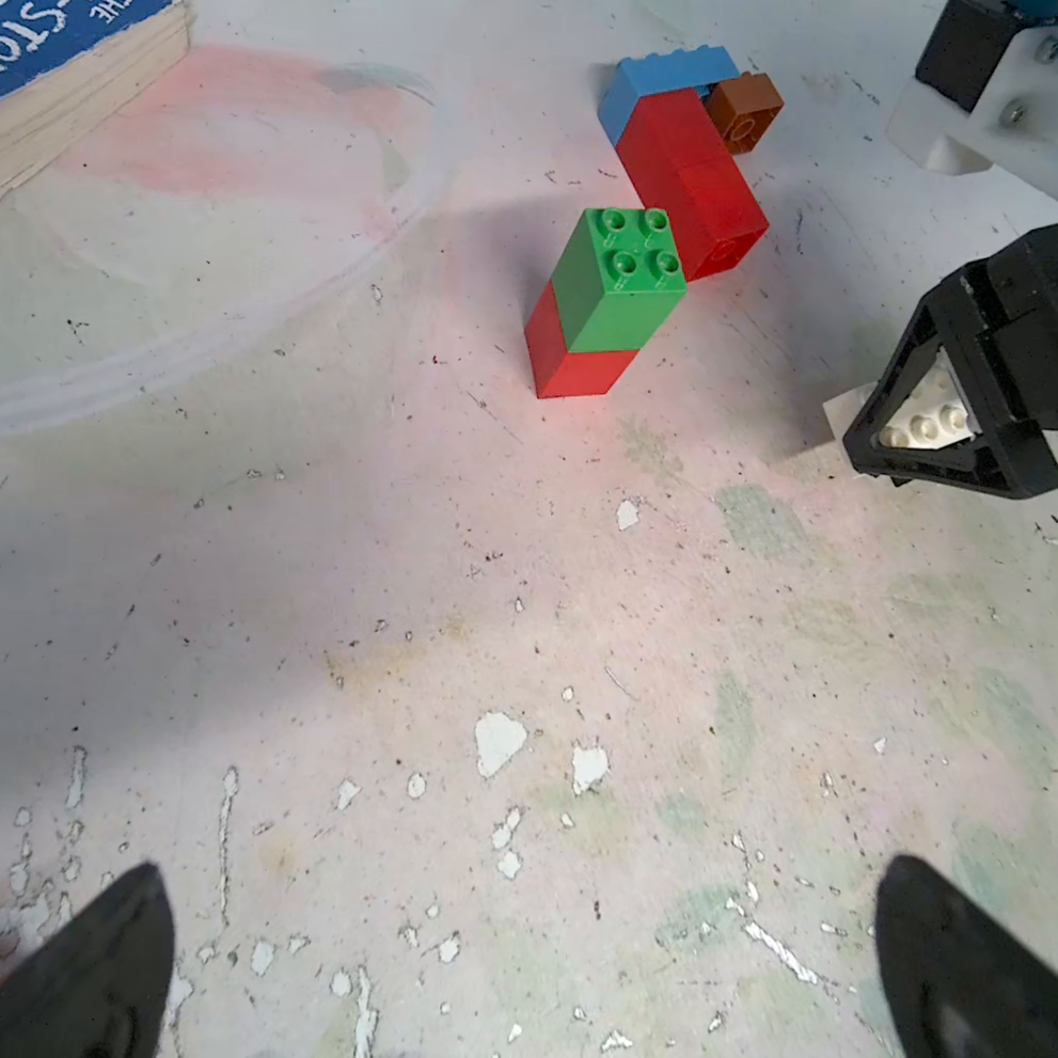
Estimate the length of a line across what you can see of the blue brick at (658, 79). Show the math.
True size ≈ 6.7 cm
Opposite edges: (599, 113), (718, 46)
Size in the image = √((718 − 599)² + (113 − 46)²) = 137 px
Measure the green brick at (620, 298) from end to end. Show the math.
True size ≈ 4.9 cm
Opposite edges: (614, 210), (624, 350)
Size in the image = √((624 − 614)² + (350 − 210)²) = 140 px
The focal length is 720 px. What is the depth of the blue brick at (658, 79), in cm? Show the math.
Distance = focal length × true size / size in the image = 720 × 6.7 / 137 = 35.2 cm
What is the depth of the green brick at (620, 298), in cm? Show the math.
Distance = focal length × true size / size in the image = 720 × 4.9 / 140 = 25.2 cm
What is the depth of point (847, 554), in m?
0.321
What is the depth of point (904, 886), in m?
0.087
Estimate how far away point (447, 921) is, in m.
0.235
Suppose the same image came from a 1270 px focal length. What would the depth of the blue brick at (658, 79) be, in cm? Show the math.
Distance = focal length × true size / size in the image = 1270 × 6.7 / 137 = 62.1 cm
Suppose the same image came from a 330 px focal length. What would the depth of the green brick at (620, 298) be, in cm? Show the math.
Distance = focal length × true size / size in the image = 330 × 4.9 / 140 = 11.6 cm
